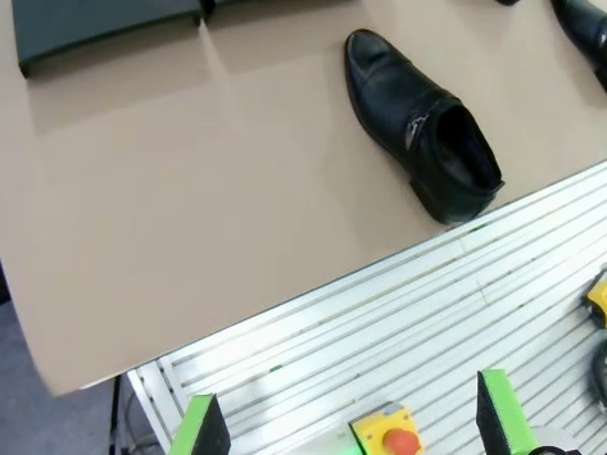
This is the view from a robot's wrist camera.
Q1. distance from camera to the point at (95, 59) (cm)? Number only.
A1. 50

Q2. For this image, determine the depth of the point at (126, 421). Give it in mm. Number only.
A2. 1152

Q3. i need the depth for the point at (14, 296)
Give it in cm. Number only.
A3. 43

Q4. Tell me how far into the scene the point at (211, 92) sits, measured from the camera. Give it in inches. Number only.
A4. 21

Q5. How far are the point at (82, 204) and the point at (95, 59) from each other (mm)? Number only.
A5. 182

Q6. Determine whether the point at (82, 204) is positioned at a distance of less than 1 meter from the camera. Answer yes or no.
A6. Yes.

